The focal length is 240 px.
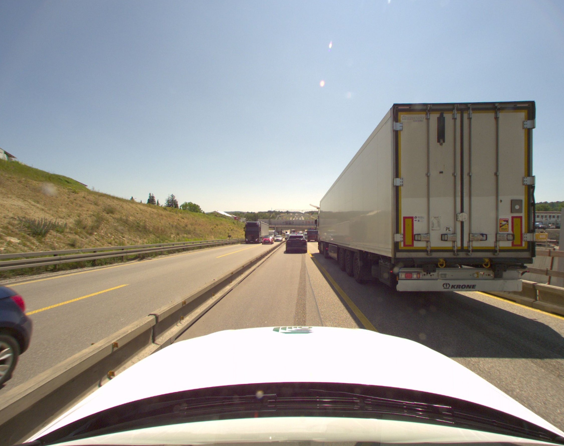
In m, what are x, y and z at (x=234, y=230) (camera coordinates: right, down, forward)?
(-13.02, 2.20, 68.54)

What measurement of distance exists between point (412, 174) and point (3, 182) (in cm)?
2611

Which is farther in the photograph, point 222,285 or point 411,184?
point 222,285

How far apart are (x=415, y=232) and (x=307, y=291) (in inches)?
124

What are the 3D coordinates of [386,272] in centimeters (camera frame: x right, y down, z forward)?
(225, 104, 507)

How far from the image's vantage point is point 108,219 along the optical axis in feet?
75.5

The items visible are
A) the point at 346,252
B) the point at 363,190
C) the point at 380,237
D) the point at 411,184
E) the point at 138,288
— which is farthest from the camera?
the point at 346,252

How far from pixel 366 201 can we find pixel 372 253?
53.5 inches

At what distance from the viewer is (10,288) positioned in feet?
8.63

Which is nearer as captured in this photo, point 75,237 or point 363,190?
point 363,190

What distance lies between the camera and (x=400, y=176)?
14.0 ft

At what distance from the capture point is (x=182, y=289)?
6.95m

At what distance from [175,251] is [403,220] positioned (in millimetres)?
19812

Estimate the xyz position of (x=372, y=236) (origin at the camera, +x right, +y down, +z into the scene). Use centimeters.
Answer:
(220, 32, 577)

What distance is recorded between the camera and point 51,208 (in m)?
18.7

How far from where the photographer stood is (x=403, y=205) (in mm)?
4147

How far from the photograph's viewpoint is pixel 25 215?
16.1 m

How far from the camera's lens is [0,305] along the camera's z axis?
250cm

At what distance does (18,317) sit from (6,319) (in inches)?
4.0

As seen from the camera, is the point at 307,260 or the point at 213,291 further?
the point at 307,260

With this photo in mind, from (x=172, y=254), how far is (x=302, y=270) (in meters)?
13.3

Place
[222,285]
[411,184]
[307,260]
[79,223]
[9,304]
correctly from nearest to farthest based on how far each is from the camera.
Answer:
[9,304], [411,184], [222,285], [307,260], [79,223]

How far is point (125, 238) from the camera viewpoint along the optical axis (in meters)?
21.8
